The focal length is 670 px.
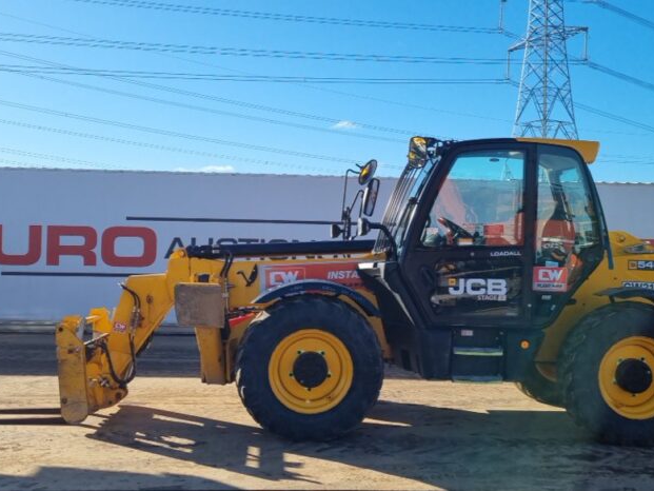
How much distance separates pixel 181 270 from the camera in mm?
5677

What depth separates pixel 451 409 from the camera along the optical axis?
20.6 feet

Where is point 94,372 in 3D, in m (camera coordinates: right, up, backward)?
(-1.83, -1.00, -5.35)

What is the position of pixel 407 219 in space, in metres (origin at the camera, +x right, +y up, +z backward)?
(0.64, 0.21, -5.32)

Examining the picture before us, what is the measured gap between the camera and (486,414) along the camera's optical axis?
19.9 feet

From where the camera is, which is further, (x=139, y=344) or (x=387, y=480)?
(x=139, y=344)

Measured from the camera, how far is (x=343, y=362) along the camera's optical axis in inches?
198

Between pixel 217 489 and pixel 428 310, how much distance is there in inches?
81.1

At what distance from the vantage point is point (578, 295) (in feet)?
17.8

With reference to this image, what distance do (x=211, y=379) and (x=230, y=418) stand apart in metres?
0.54

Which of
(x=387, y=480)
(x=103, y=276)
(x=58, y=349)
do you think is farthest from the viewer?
(x=103, y=276)

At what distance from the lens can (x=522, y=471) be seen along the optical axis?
449cm

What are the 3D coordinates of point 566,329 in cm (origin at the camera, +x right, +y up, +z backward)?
(196, -69, -542)

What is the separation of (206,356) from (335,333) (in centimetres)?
115

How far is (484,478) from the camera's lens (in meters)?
4.35

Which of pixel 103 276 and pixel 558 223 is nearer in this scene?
pixel 558 223

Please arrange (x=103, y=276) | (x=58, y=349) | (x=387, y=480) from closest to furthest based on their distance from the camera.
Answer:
1. (x=387, y=480)
2. (x=58, y=349)
3. (x=103, y=276)

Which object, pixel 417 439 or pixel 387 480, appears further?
pixel 417 439

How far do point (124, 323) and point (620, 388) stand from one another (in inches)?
155

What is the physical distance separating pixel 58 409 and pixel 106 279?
7497 millimetres

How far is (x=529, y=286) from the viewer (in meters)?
5.18

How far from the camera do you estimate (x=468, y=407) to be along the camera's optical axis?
6.37 m

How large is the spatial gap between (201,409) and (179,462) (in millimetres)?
1504
